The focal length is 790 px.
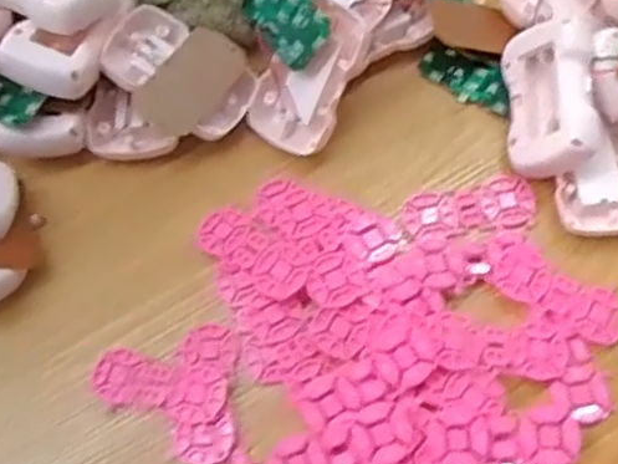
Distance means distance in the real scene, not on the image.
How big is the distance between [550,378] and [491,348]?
3.4cm

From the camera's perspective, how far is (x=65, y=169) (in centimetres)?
48.8

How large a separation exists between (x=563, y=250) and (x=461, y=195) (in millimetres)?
65

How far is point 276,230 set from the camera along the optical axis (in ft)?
1.481

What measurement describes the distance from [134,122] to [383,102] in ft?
0.497

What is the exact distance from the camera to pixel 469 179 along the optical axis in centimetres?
46.3

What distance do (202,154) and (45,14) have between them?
0.384ft

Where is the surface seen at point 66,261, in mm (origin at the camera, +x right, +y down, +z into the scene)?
(-142, 17, 468)

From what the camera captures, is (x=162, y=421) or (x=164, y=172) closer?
(x=162, y=421)

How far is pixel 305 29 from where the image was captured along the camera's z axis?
446 mm

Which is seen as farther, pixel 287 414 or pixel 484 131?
pixel 484 131

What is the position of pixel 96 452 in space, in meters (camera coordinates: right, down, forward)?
(-0.112, 0.116, 0.421)

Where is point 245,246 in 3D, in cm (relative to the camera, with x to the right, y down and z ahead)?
(-3.6, 0.8, 45.0)

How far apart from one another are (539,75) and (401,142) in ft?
0.292

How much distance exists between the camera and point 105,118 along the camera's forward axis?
482mm

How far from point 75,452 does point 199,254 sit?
0.125m

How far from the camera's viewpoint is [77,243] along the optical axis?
470 millimetres

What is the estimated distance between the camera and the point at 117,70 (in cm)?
46.3

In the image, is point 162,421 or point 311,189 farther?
point 311,189

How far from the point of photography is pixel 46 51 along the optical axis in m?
0.453

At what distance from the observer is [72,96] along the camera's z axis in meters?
0.453
